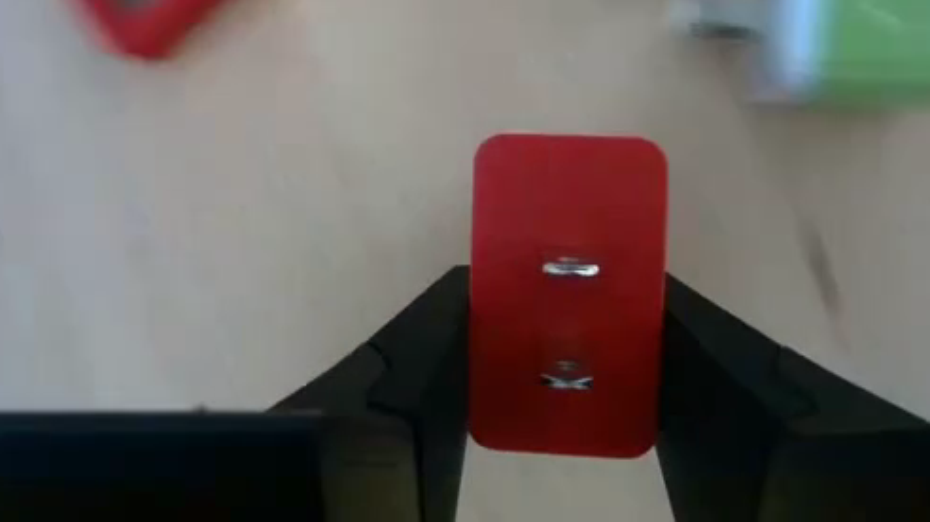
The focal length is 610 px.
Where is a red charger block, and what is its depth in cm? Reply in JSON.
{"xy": [568, 292], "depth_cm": 8.4}
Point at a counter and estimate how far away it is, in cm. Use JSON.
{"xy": [261, 220], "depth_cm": 16.3}
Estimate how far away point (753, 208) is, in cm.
14.4
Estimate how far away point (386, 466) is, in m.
0.053
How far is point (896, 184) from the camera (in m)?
0.139
